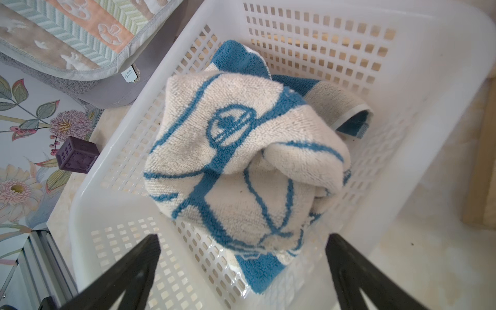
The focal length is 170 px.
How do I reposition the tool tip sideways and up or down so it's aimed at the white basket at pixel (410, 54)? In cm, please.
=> 12.5 cm to the right, 8.9 cm up.
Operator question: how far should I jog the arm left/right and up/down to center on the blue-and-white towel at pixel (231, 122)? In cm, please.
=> 0.8 cm to the left, 5.2 cm up.
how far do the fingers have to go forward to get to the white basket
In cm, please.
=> 8.3 cm.
